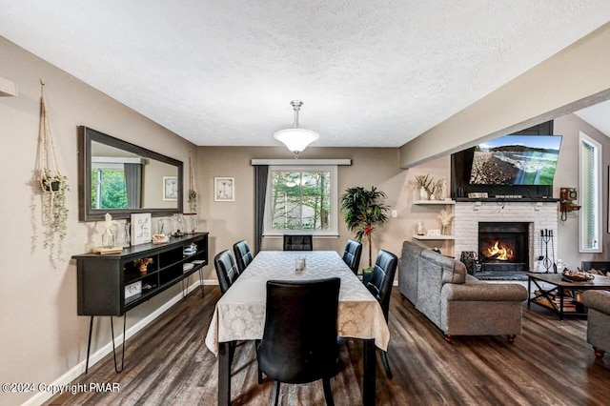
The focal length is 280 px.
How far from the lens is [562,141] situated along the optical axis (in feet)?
16.8

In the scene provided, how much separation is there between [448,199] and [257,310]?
167 inches

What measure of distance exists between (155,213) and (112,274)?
1.38m

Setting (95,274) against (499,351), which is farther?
(499,351)

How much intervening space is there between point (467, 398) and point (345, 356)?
3.31 feet

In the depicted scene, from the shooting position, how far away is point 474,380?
2281mm

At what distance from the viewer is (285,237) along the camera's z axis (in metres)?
4.32

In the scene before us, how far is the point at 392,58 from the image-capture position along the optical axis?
194 centimetres

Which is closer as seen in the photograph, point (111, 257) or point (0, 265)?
point (0, 265)

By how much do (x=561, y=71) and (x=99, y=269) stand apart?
3.69m

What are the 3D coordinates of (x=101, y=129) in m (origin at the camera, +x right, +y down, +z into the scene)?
(-1.93, -0.70, 2.64)

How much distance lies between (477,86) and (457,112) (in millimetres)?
716

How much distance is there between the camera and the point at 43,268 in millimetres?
2057

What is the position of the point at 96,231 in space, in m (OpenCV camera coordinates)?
(-1.95, 0.26, 2.60)

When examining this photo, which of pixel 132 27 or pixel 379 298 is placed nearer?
pixel 132 27

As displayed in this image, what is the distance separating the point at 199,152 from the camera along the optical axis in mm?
4980

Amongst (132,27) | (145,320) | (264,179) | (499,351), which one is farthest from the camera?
(264,179)

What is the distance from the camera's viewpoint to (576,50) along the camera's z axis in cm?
171

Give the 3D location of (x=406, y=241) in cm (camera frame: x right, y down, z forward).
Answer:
(167, 64, 459)

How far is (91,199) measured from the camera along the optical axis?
2496 mm

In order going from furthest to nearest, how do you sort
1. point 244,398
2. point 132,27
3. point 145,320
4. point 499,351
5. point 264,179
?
point 264,179 → point 145,320 → point 499,351 → point 244,398 → point 132,27

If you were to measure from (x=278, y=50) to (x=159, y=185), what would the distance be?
2648 millimetres

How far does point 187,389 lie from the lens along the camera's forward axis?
2.17m
